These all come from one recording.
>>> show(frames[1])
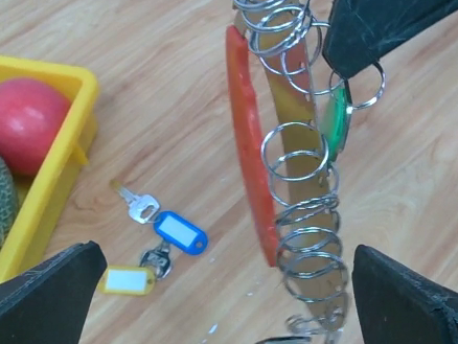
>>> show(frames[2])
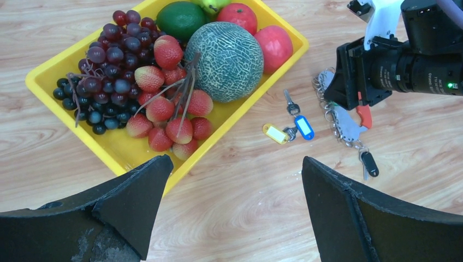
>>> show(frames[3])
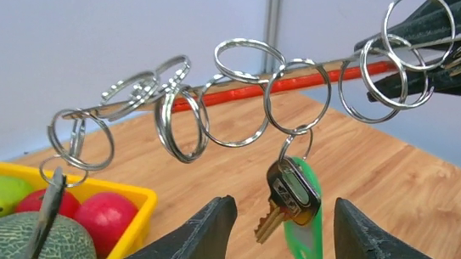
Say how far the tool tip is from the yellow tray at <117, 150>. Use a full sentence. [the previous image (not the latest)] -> From the end effector fingertips to the yellow tray at <117, 150> it is 27.5 cm.
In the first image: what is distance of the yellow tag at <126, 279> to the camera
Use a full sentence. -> Looking through the camera, the yellow tag at <126, 279> is about 35.1 cm away.
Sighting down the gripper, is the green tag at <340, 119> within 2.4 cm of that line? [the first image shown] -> no
